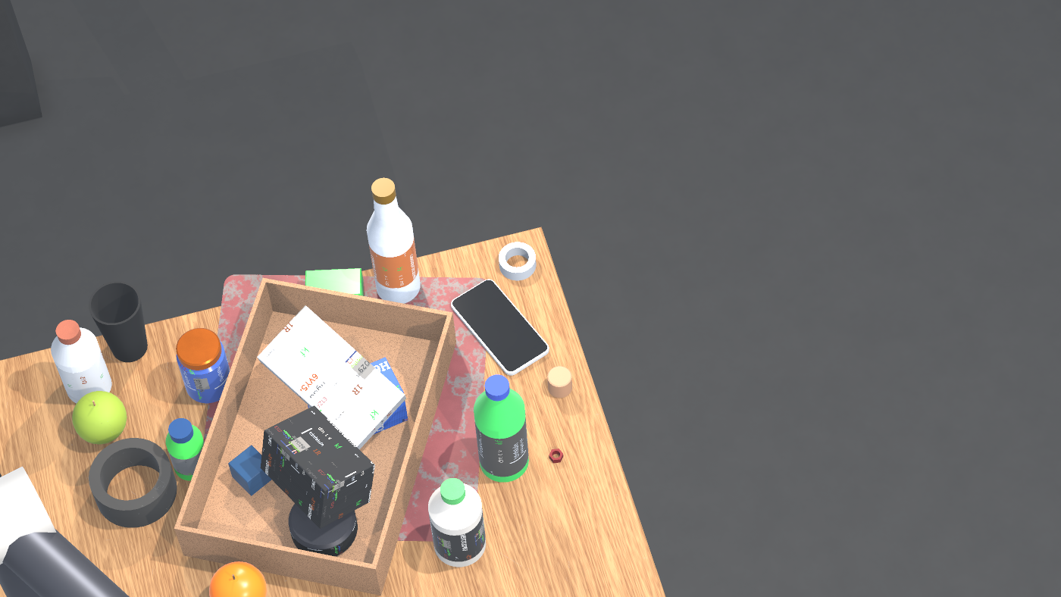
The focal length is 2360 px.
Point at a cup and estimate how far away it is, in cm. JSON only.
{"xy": [120, 319], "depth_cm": 314.7}
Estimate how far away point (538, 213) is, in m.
4.17
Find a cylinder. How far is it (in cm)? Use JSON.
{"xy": [559, 382], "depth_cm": 307.6}
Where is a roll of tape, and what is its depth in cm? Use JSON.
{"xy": [123, 460], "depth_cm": 304.8}
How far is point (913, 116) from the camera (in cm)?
425.7
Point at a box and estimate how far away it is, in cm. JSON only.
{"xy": [332, 376], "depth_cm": 299.4}
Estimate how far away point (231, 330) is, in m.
3.17
